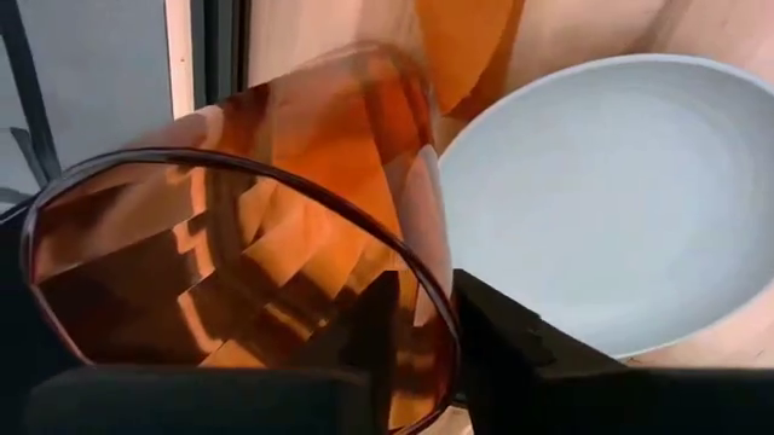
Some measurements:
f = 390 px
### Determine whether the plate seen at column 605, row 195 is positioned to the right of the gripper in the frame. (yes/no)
yes

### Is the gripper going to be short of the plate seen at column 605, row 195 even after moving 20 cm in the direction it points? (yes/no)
no

